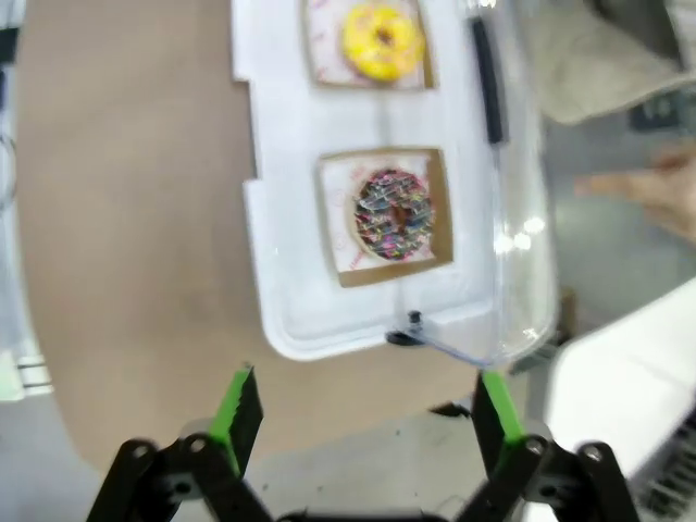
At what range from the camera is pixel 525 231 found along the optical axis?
0.269 m

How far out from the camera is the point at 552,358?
64.4cm

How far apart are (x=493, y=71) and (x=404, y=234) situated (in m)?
0.207

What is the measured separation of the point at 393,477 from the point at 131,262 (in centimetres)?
152.6

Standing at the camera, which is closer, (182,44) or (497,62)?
(497,62)

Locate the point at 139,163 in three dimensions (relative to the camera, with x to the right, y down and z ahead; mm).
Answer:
(-199, -102, 329)

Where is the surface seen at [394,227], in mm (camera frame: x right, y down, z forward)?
(46, -44, 400)

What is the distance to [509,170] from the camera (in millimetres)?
249

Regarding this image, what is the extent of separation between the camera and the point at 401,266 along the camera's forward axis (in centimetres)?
42.3

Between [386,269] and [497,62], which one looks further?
[386,269]

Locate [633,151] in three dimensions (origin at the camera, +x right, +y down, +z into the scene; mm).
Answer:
(1831, -768, 1989)

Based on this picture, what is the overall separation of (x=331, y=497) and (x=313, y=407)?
1.226 m

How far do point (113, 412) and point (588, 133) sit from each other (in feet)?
7.646

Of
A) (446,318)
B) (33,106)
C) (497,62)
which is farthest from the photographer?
(446,318)

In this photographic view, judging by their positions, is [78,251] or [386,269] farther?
[386,269]

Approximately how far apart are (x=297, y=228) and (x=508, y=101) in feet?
0.767

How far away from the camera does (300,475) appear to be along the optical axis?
4.383ft

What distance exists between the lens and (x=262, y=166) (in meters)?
0.367

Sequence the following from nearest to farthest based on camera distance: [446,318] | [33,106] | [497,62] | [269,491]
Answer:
1. [497,62]
2. [33,106]
3. [446,318]
4. [269,491]

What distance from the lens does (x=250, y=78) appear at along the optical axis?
0.336 metres

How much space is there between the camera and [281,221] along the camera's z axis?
1.254 feet

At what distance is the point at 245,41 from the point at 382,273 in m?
0.278

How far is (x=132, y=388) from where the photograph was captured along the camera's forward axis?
35.0 cm
